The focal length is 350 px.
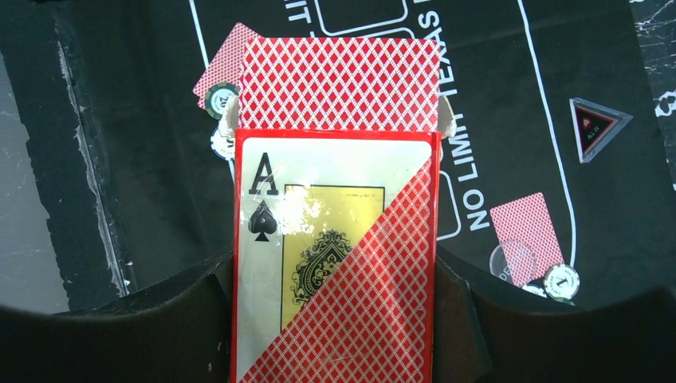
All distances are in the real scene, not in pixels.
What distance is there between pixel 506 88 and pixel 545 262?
19.2cm

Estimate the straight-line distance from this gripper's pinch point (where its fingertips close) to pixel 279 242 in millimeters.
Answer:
45

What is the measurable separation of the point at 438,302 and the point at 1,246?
1.430ft

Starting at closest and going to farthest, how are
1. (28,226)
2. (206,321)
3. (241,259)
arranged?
1. (206,321)
2. (241,259)
3. (28,226)

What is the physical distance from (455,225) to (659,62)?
296mm

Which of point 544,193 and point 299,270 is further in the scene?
point 544,193

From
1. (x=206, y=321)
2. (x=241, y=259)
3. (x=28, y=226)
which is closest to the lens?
(x=206, y=321)

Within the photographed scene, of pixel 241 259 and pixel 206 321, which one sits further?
pixel 241 259

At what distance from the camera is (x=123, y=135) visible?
349 millimetres

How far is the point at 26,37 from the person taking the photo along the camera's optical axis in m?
0.345

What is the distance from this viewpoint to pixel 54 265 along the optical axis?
34.3cm

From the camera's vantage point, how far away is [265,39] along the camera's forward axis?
4.23 inches

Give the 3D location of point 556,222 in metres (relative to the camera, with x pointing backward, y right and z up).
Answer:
(-0.374, 0.237, -0.030)

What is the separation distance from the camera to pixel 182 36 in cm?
35.4

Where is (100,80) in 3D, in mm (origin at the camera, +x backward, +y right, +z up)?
(-349, -242, 117)

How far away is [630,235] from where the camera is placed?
0.379 m

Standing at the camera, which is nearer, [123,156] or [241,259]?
[241,259]

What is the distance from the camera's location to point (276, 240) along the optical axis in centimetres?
10.8

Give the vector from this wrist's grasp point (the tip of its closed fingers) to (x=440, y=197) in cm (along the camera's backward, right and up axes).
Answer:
(-21.8, 11.0, 1.6)

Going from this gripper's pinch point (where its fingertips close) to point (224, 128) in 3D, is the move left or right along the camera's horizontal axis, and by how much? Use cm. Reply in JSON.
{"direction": "left", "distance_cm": 3.5}

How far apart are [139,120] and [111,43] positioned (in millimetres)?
85

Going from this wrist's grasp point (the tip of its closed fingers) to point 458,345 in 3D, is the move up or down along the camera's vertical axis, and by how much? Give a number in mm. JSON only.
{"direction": "down", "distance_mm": 19}

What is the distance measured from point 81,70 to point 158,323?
0.392 m

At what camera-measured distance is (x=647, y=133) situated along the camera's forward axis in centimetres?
38.1

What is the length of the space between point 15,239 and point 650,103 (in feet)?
2.259

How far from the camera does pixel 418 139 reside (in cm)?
10.7

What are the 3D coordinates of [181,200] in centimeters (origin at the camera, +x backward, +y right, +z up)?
(-35.2, -16.1, -0.6)
